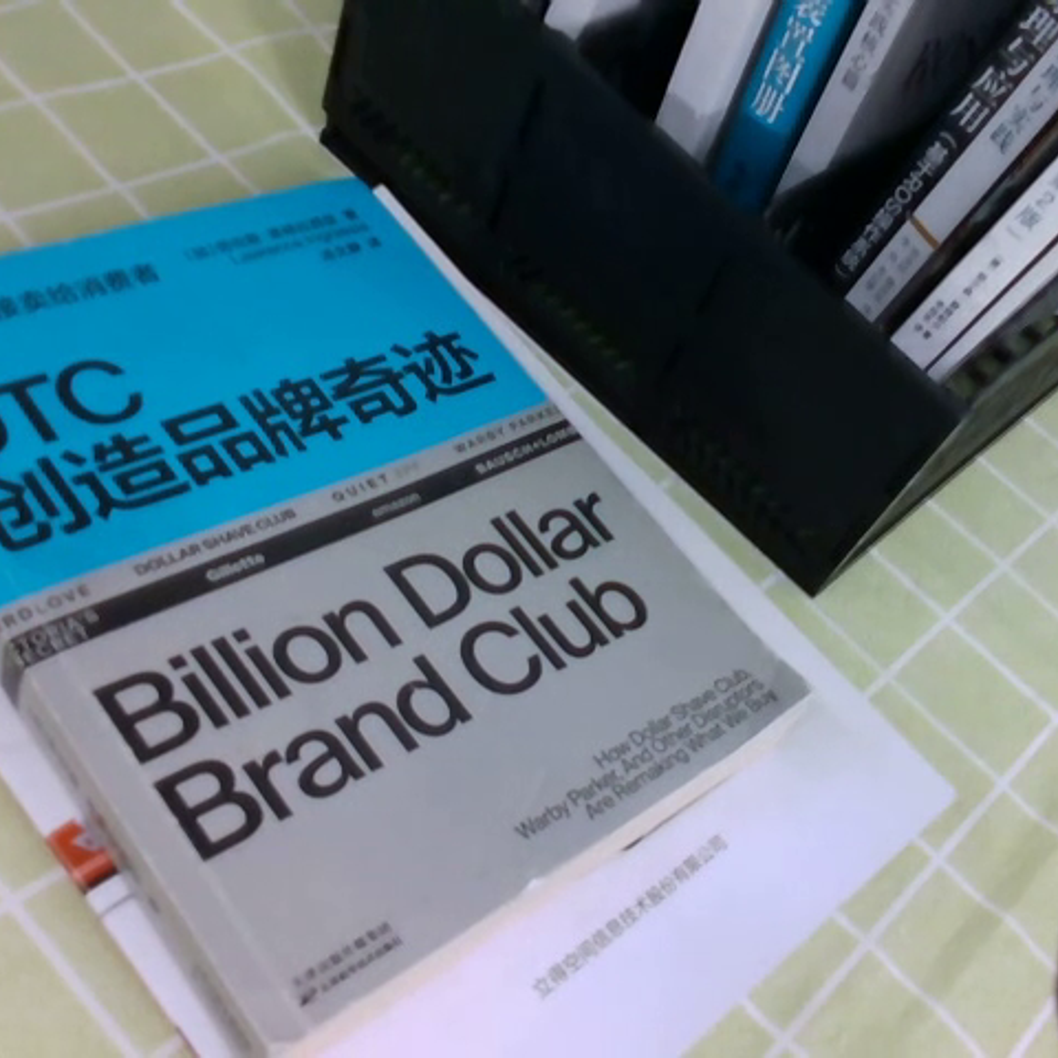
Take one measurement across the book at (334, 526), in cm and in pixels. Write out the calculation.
Physical span ~ 17.2 cm
Edge pixels: (32, 727), (541, 390)
Span in pixels = sqrt((541 - 32)**2 + (727 - 390)**2) = 610 px
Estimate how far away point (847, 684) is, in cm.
42.2
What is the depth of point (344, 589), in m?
0.34
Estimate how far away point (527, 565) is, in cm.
36.8
